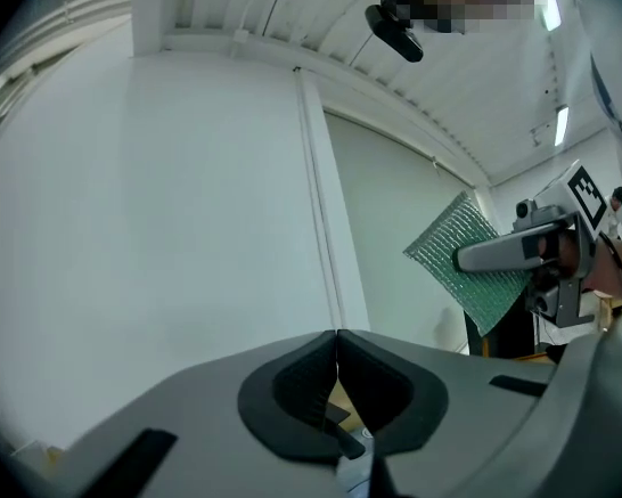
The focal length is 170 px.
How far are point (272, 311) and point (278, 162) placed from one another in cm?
54.0

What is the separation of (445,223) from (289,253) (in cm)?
45.9

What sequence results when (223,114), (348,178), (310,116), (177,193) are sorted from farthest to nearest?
1. (348,178)
2. (310,116)
3. (223,114)
4. (177,193)

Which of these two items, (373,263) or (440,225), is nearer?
(440,225)

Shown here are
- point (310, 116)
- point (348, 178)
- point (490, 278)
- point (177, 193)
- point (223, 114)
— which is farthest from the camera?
point (348, 178)

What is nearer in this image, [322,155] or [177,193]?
[177,193]

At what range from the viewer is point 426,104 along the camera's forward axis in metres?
1.384

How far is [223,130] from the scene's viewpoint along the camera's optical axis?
22.61 inches

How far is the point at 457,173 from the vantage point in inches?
90.51

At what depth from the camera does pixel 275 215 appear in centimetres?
56.7

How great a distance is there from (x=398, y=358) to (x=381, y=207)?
116.3cm

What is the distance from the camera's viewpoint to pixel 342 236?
0.612m

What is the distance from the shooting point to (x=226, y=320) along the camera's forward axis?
0.424 metres

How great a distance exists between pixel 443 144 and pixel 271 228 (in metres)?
2.767

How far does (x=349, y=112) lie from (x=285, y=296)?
1.586 m

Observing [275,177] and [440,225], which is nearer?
[440,225]

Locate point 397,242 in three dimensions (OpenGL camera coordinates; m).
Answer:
(0.571, 0.046, -1.057)

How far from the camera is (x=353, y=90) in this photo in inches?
44.35

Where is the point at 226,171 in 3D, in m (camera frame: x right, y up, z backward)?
(-0.294, 0.262, -0.540)

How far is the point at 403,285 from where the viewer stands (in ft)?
3.179

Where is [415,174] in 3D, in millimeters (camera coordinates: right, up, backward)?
(1058, 776, -1498)

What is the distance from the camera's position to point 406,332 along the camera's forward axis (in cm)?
87.3

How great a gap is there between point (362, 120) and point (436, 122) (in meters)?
1.359
